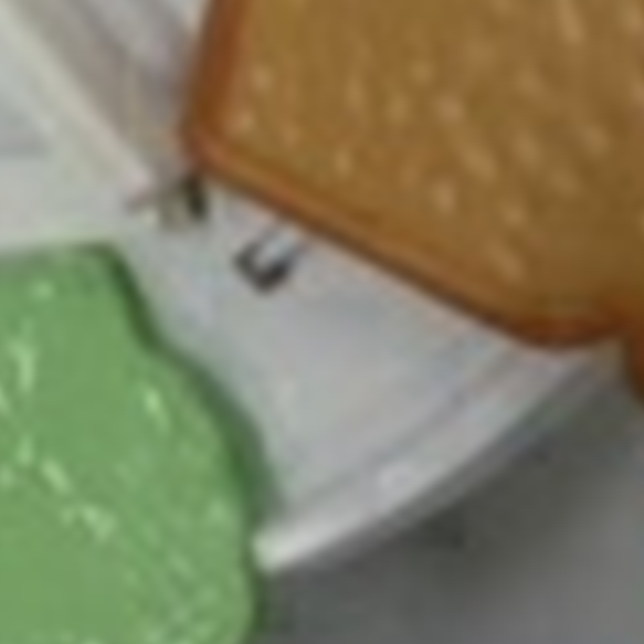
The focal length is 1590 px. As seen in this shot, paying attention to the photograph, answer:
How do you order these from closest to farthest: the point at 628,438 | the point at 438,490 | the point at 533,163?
1. the point at 533,163
2. the point at 438,490
3. the point at 628,438

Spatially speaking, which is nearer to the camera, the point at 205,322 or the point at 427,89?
the point at 427,89

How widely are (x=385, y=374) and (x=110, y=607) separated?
0.048 m

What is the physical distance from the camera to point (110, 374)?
201mm

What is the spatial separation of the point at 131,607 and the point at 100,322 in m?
0.037

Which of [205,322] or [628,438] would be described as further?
[628,438]

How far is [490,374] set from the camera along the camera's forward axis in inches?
7.16

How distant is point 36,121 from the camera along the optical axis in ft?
0.579

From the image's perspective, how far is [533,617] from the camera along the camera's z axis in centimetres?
29.1

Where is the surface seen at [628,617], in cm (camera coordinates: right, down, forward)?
(5.6, 5.4, 28.4)

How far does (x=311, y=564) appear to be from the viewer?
0.200m

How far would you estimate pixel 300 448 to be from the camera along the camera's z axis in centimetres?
20.0

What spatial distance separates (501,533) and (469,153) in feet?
0.471

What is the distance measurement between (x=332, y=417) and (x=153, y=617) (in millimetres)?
35

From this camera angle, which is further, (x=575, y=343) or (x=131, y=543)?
(x=131, y=543)

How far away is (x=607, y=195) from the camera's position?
0.495ft

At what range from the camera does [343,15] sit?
0.533ft

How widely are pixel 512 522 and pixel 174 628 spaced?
0.101 m

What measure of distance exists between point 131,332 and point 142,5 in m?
0.039

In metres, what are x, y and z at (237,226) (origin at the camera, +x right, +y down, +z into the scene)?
(-0.010, -0.011, 0.195)

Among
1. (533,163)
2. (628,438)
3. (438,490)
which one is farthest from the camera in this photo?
(628,438)

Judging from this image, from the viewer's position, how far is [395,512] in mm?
190

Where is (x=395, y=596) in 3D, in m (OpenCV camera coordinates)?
(0.014, 0.052, 0.300)
